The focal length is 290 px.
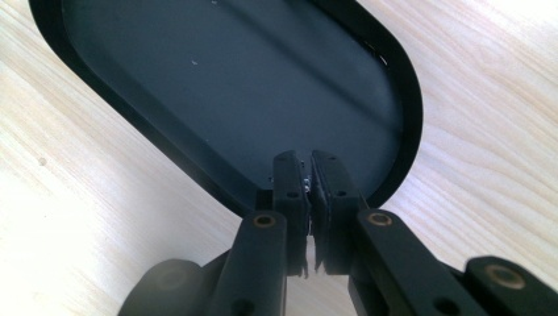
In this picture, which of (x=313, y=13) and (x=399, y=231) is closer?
(x=399, y=231)

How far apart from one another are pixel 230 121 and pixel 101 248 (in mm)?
137

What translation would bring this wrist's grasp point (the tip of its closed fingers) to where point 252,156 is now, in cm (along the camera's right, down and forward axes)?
(-2.8, -0.8, 10.0)

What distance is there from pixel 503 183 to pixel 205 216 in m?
0.220

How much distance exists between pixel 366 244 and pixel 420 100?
14.4cm

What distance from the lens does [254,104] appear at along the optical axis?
213 mm

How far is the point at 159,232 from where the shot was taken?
0.702 ft

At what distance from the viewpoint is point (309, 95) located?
0.212 metres

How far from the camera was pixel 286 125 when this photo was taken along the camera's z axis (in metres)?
0.212

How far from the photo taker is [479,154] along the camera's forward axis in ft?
0.682

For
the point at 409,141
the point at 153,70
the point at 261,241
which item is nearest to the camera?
the point at 261,241

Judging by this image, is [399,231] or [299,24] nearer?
[399,231]

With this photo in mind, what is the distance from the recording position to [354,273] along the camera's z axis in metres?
0.080

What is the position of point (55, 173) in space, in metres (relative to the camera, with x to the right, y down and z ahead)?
(-0.171, 0.012, 0.218)

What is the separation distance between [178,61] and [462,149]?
221 mm

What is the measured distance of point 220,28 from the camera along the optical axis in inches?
8.46

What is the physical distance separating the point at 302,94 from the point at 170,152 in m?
0.107

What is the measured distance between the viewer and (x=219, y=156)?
213mm

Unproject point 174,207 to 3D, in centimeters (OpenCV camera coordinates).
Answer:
(-7.8, 3.7, 21.4)

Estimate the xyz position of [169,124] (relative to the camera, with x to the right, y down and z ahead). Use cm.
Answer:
(-8.2, -2.5, 21.5)

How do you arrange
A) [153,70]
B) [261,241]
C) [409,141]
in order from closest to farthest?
[261,241] < [409,141] < [153,70]

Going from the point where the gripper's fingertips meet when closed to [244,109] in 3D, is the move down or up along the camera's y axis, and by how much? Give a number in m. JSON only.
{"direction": "up", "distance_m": 0.042}

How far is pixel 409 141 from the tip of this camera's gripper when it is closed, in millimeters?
117

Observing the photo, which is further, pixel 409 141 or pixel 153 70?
pixel 153 70

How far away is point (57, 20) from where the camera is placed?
218mm

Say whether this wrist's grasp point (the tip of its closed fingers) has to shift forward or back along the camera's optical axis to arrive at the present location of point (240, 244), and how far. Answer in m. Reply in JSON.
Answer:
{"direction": "back", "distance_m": 0.048}

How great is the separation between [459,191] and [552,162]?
0.224 feet
